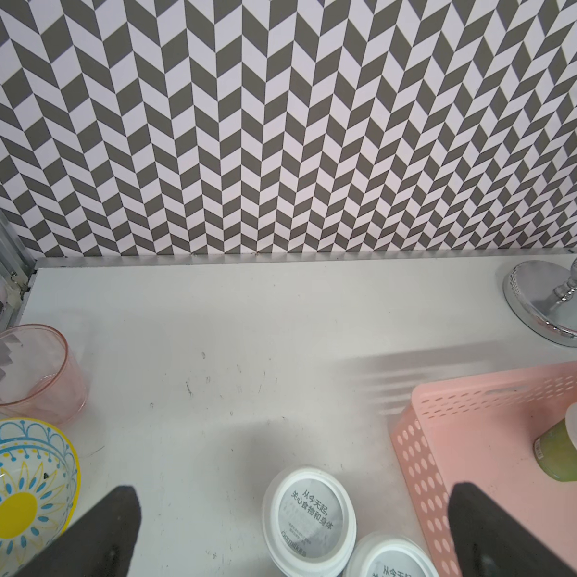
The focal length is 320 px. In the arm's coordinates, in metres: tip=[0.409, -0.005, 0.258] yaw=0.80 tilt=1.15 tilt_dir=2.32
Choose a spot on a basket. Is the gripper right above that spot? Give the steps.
Basket: pixel (469, 427)
Where the gripper would land: (240, 551)
Offset right in the picture ≈ 0.257 m
Offset up in the picture ≈ 0.110 m
Picture right, in the arm's axes = (cos(yaw), sin(yaw)) = (cos(0.80), sin(0.80)) = (0.697, 0.717)
Picture up, in the arm's axes = (-sin(yaw), cos(yaw)) = (-0.717, 0.697)
Move = offset right · picture right + offset up · picture up = 0.257 · (0.697, 0.717) + 0.110 · (-0.717, 0.697) = (0.100, 0.261) m
New position = tip + move = (0.409, -0.005) + (0.100, 0.261) = (0.509, 0.256) m
Distance to move = √(0.100² + 0.261²) = 0.280 m
Lined up (within 0.02 m)? 0.280 ≥ 0.02, so no
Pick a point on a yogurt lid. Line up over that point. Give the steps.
Yogurt lid: pixel (386, 556)
Where the gripper would land: (240, 551)
Offset right in the picture ≈ 0.104 m
Offset up in the picture ≈ -0.006 m
Picture right, in the arm's axes = (cos(yaw), sin(yaw)) = (cos(0.80), sin(0.80)) = (0.697, 0.717)
Picture up, in the arm's axes = (-sin(yaw), cos(yaw)) = (-0.717, 0.697)
Move = offset right · picture right + offset up · picture up = 0.104 · (0.697, 0.717) + (-0.006) · (-0.717, 0.697) = (0.077, 0.070) m
New position = tip + move = (0.409, -0.005) + (0.077, 0.070) = (0.486, 0.065) m
Distance to move = √(0.077² + 0.070²) = 0.104 m
Lined up before moving (within 0.02 m)? 0.104 ≥ 0.02, so no
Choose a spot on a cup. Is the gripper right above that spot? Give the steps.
Cup: pixel (14, 355)
Where the gripper would land: (240, 551)
Offset right in the picture ≈ -0.231 m
Offset up in the picture ≈ 0.141 m
Picture right, in the arm's axes = (cos(yaw), sin(yaw)) = (cos(0.80), sin(0.80)) = (0.697, 0.717)
Picture up, in the arm's axes = (-sin(yaw), cos(yaw)) = (-0.717, 0.697)
Move = offset right · picture right + offset up · picture up = -0.231 · (0.697, 0.717) + 0.141 · (-0.717, 0.697) = (-0.262, -0.067) m
New position = tip + move = (0.409, -0.005) + (-0.262, -0.067) = (0.147, -0.072) m
Distance to move = √((-0.262)² + (-0.067)²) = 0.270 m
Lined up (within 0.02 m)? 0.270 ≥ 0.02, so no
